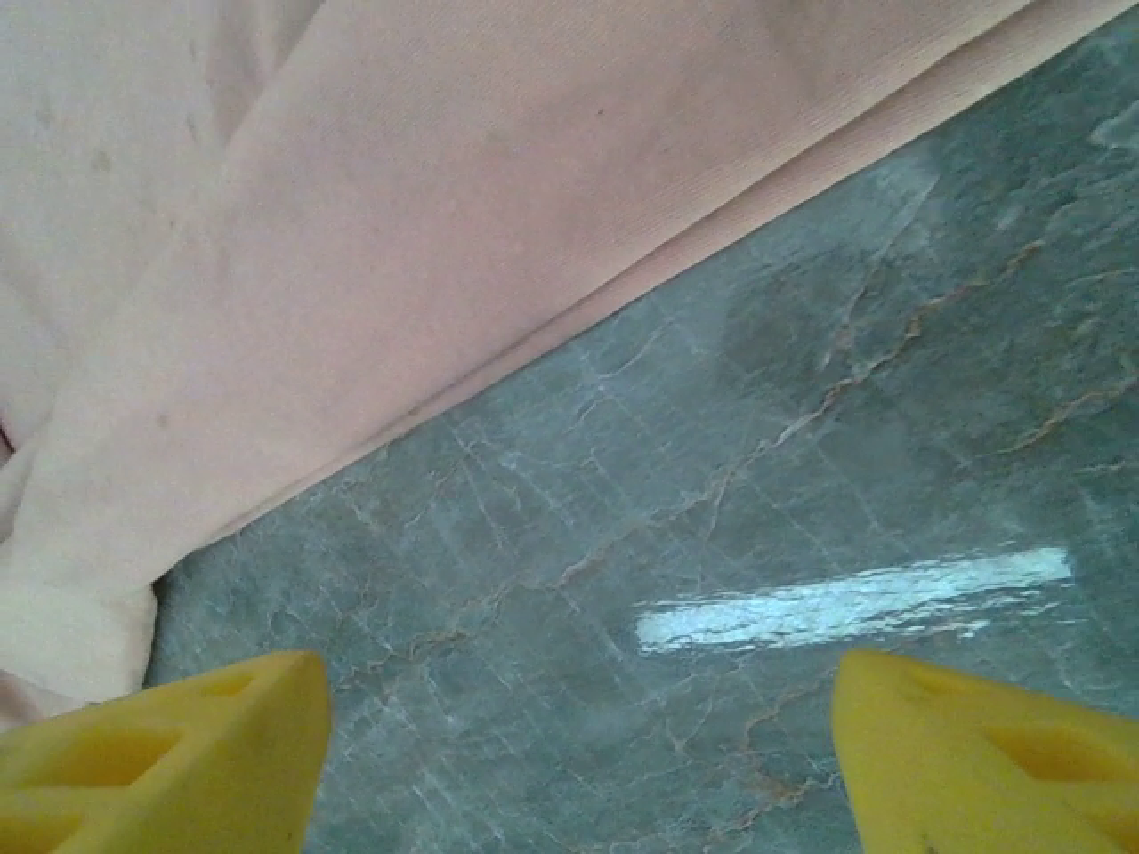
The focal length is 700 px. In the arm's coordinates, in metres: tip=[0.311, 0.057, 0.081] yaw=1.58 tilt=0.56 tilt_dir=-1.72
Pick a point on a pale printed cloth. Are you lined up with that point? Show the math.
Pale printed cloth: pixel (294, 221)
Where the gripper would land: (744, 495)
Offset right in the picture ≈ -0.121 m
Offset up in the picture ≈ 0.050 m
Picture right, in the arm's axes = (cos(yaw), sin(yaw)) = (cos(1.58), sin(1.58)) = (-0.009, 1.000)
Picture up, in the arm's axes = (-sin(yaw), cos(yaw)) = (-1.000, -0.009)
Move = offset right · picture right + offset up · picture up = -0.121 · (-0.009, 1.000) + 0.050 · (-1.000, -0.009) = (-0.049, -0.121) m
Goal = tip + move = (0.311, 0.057) + (-0.049, -0.121) = (0.262, -0.064) m
Distance to move = √((-0.049)² + (-0.121)²) = 0.131 m
Lined up (within 0.02 m)? 0.131 ≥ 0.02, so no
